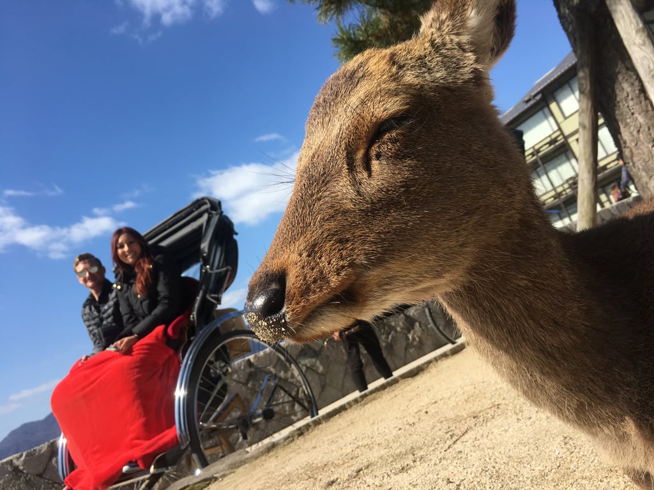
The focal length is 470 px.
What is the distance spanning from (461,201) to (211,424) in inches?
133

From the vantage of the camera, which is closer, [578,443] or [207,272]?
[578,443]

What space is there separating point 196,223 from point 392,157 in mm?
4242

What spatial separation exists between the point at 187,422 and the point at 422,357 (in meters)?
4.33

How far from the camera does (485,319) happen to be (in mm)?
1639

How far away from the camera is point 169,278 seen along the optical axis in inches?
174

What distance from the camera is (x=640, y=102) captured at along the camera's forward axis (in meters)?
4.21

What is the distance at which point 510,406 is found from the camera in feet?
10.3

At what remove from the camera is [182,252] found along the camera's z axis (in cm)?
566

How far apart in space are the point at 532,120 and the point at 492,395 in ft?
105

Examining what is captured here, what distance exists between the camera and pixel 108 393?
12.2 ft

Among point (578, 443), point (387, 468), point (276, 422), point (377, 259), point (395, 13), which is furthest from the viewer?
point (395, 13)

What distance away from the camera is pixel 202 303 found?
459cm

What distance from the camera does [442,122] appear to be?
168 cm

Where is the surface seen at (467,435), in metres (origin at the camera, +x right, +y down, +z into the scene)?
(0.87, 1.17, 2.86)

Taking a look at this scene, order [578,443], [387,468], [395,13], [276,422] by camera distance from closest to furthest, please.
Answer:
[578,443]
[387,468]
[276,422]
[395,13]

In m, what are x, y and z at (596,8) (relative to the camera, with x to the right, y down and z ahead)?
(2.50, -2.19, 4.32)

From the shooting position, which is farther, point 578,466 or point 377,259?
point 578,466

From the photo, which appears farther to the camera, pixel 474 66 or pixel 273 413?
pixel 273 413

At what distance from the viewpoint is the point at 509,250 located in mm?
1620

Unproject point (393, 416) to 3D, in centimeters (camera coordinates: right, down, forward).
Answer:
(59, 154, 418)

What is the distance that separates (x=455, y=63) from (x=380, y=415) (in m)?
3.47

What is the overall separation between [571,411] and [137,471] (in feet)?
10.7
